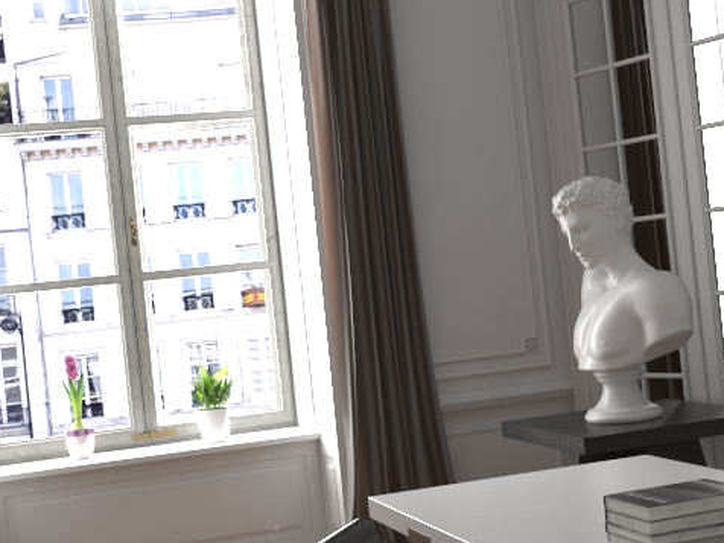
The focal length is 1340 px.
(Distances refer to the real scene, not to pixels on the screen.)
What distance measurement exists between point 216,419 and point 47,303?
324cm

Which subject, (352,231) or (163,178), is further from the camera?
(163,178)

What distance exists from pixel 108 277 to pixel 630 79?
2.54 meters

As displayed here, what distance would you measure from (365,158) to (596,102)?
3.41 ft

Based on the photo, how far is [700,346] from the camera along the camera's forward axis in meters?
5.44

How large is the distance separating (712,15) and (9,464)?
11.9 feet

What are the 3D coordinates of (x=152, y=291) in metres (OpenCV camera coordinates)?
(-1.43, 0.13, 9.20)

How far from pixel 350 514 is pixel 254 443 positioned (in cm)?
61

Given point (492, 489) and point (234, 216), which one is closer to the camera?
point (492, 489)

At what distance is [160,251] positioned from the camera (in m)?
9.22

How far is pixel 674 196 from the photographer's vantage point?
5.51 meters

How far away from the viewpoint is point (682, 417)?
492 centimetres

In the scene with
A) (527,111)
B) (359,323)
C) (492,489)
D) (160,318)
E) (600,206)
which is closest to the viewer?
(492,489)

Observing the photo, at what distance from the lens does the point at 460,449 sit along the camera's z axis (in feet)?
19.8

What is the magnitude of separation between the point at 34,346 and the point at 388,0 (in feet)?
13.6

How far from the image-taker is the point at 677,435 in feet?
15.5

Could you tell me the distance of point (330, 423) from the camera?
596 cm

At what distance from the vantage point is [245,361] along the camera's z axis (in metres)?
9.31

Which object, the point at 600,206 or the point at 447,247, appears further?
the point at 447,247

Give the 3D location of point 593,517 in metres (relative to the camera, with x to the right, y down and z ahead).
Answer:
(0.56, 0.59, 3.23)

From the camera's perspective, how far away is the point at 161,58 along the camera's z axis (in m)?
9.26

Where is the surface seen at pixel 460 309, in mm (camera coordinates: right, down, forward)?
(443, 171, 6063)

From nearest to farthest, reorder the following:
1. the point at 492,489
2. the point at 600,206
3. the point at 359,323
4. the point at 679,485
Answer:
the point at 679,485, the point at 492,489, the point at 600,206, the point at 359,323
